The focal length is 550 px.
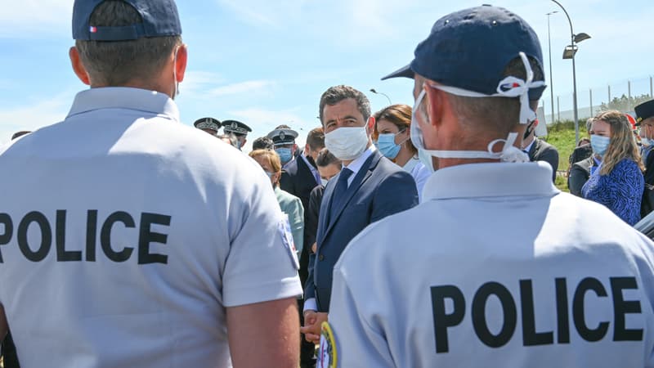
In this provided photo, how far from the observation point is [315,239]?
5.39 metres

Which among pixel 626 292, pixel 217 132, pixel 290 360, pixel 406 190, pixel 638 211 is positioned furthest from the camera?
pixel 217 132

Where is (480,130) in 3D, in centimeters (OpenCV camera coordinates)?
(39, -14, 139)

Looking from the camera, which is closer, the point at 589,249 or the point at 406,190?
the point at 589,249

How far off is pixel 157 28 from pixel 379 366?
111cm

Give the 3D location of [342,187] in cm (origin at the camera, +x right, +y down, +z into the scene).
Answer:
(9, 2, 343)

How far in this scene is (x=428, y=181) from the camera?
1.45 metres

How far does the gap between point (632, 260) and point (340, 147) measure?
103 inches

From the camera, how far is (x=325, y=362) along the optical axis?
1416 millimetres

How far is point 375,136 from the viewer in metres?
4.82

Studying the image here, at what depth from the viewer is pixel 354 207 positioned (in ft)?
10.4

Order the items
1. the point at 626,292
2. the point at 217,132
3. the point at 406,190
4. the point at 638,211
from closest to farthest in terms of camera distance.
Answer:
the point at 626,292 < the point at 406,190 < the point at 638,211 < the point at 217,132

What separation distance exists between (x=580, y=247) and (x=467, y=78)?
0.49 meters

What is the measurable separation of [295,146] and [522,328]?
25.7ft

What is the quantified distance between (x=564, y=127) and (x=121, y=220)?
47.4 metres

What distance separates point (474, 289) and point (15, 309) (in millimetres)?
1246

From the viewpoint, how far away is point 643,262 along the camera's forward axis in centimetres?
134

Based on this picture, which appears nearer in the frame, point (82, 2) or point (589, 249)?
point (589, 249)

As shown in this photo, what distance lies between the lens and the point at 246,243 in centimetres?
149

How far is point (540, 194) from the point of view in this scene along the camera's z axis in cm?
137

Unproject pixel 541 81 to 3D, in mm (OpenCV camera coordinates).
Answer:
(558, -267, 1424)

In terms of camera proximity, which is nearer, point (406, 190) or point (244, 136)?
point (406, 190)

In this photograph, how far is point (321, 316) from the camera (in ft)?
10.6
